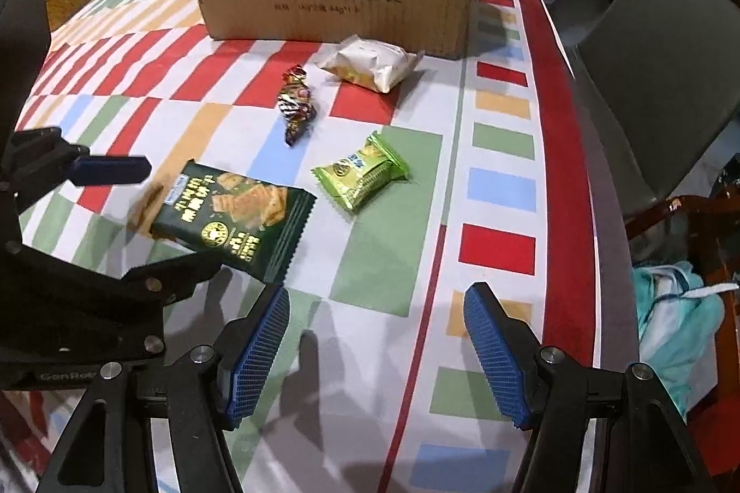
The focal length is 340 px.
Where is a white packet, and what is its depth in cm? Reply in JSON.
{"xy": [369, 64], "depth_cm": 20.6}
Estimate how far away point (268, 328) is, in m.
0.095
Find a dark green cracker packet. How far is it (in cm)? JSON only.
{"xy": [236, 217], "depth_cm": 16.2}
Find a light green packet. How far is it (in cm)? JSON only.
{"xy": [361, 176], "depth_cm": 17.1}
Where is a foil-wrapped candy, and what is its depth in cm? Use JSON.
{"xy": [297, 108], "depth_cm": 19.7}
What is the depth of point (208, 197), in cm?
16.7
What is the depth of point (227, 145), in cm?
20.1
